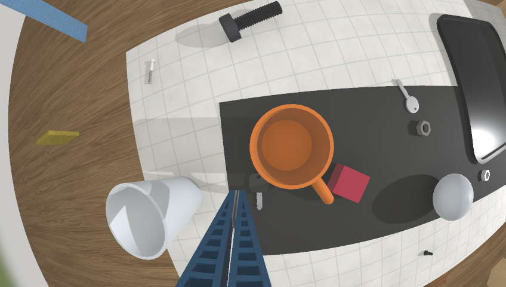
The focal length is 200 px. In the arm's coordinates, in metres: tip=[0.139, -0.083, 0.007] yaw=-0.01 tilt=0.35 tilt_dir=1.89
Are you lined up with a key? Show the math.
Key: pixel (258, 187)
Going straight down, the gripper lands at: (253, 173)
Offset right in the picture ≈ 0.005 m
Offset up in the picture ≈ -0.017 m
Picture right, in the arm's axes = (cos(yaw), sin(yaw)) = (cos(-0.01), sin(-0.01)) = (1.000, -0.010)
Picture up, in the arm's axes = (-sin(yaw), cos(yaw)) = (0.010, 1.000)
Move = offset right * picture right + offset up * picture up = 0.005 * (1.000, -0.010) + (-0.017) * (0.010, 1.000) = (0.005, -0.017) m
Target = tip + move = (0.139, -0.083) + (0.005, -0.017) = (0.144, -0.100) m
Length of the move = sqrt(0.005^2 + (-0.017)^2) = 0.018 m
Lined up (within 0.02 m)? 0.018 < 0.02, so yes
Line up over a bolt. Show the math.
Bolt: pixel (247, 20)
Going straight down, the gripper lands at: (253, 173)
Offset right in the picture ≈ -0.007 m
Offset up in the picture ≈ 0.189 m
Picture right, in the arm's axes = (cos(yaw), sin(yaw)) = (cos(-0.01), sin(-0.01)) = (1.000, -0.010)
Picture up, in the arm's axes = (-sin(yaw), cos(yaw)) = (0.010, 1.000)
Move = offset right * picture right + offset up * picture up = -0.007 * (1.000, -0.010) + 0.189 * (0.010, 1.000) = (-0.005, 0.189) m
Target = tip + move = (0.139, -0.083) + (-0.005, 0.189) = (0.134, 0.106) m
Length of the move = sqrt((-0.005)^2 + 0.189^2) = 0.189 m
Already lined up (within 0.02 m)? 0.189 >= 0.02, so no
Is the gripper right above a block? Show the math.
Block: pixel (348, 183)
Going straight down, the gripper lands at: (253, 173)
Offset right in the picture ≈ 0.107 m
Offset up in the picture ≈ -0.007 m
Picture right, in the arm's axes = (cos(yaw), sin(yaw)) = (cos(-0.01), sin(-0.01)) = (1.000, -0.010)
Picture up, in the arm's axes = (-sin(yaw), cos(yaw)) = (0.010, 1.000)
Move = offset right * picture right + offset up * picture up = 0.107 * (1.000, -0.010) + (-0.007) * (0.010, 1.000) = (0.107, -0.008) m
Target = tip + move = (0.139, -0.083) + (0.107, -0.008) = (0.246, -0.091) m
Length of the move = sqrt(0.107^2 + (-0.008)^2) = 0.107 m
Lined up (within 0.02 m)? 0.107 >= 0.02, so no
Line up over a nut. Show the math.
Nut: pixel (426, 128)
Going straight down, the gripper lands at: (253, 173)
Offset right in the picture ≈ 0.241 m
Offset up in the picture ≈ 0.059 m
Picture right, in the arm's axes = (cos(yaw), sin(yaw)) = (cos(-0.01), sin(-0.01)) = (1.000, -0.010)
Picture up, in the arm's axes = (-sin(yaw), cos(yaw)) = (0.010, 1.000)
Move = offset right * picture right + offset up * picture up = 0.241 * (1.000, -0.010) + 0.059 * (0.010, 1.000) = (0.242, 0.057) m
Target = tip + move = (0.139, -0.083) + (0.242, 0.057) = (0.381, -0.026) m
Length of the move = sqrt(0.242^2 + 0.057^2) = 0.249 m
Already lined up (within 0.02 m)? 0.249 >= 0.02, so no
